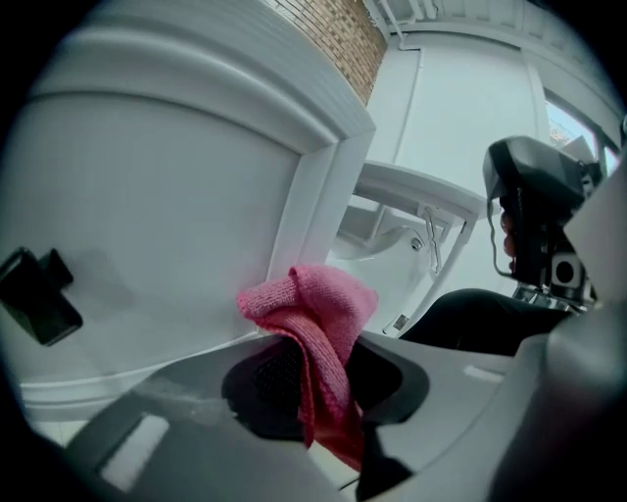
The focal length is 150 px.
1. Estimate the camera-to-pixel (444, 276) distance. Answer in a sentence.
Seen from the camera, pixel (444, 276) lies at a depth of 361 mm.
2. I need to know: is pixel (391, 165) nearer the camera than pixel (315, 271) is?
Nope
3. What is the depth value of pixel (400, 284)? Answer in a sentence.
In camera coordinates, pixel (400, 284) has a depth of 449 mm.
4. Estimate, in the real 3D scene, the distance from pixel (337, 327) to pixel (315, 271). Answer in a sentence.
Measured point to point, pixel (337, 327) and pixel (315, 271) are 36 mm apart.
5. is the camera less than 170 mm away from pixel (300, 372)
Yep
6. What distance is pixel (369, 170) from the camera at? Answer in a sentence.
Seen from the camera, pixel (369, 170) lies at a depth of 389 mm.
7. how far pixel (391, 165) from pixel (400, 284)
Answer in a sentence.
Between pixel (391, 165) and pixel (400, 284), the distance is 368 mm.
